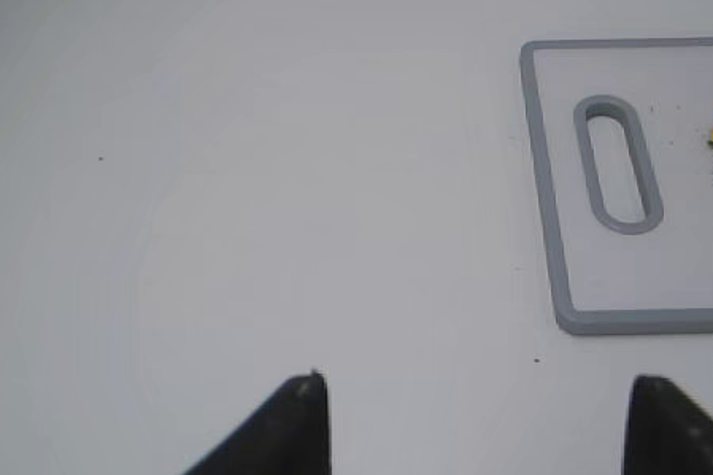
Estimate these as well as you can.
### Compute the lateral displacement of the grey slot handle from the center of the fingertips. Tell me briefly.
Just about 8.9 cm to the right.

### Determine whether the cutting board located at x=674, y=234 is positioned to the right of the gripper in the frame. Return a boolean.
true

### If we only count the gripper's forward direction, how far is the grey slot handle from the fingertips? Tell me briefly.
Around 38.7 cm forward.

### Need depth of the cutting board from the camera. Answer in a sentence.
I'd estimate 42.6 cm.

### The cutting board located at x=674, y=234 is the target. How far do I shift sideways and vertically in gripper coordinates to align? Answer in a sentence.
The gripper should go 11.2 cm to the right and 8.0 cm down.

